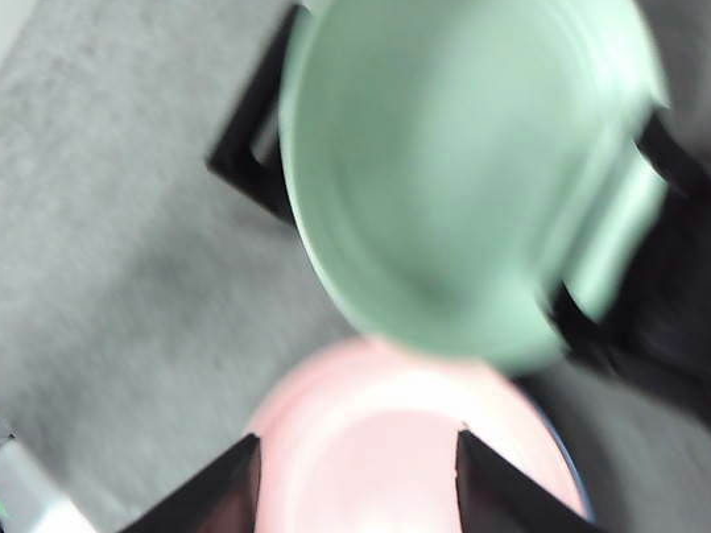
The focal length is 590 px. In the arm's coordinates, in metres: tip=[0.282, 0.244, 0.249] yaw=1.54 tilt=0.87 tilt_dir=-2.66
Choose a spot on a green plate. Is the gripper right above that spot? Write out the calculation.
Green plate: pixel (468, 173)
Spot straight below the gripper: (570, 504)
Offset right in the image ≈ -0.015 m
Offset up in the image ≈ 0.151 m
Image right, in the arm's axes = (cos(yaw), sin(yaw)) = (cos(1.54), sin(1.54)) = (0.031, 1.000)
Image up, in the arm's axes = (-sin(yaw), cos(yaw)) = (-1.000, 0.031)
Move = offset right × image right + offset up × image up = -0.015 × (0.031, 1.000) + 0.151 × (-1.000, 0.031) = (-0.151, -0.010) m
Goal = tip + move = (0.282, 0.244) + (-0.151, -0.010) = (0.131, 0.234) m
Distance to move = √((-0.151)² + (-0.010)²) = 0.151 m
Lined up (within 0.02 m)? 0.151 ≥ 0.02, so no
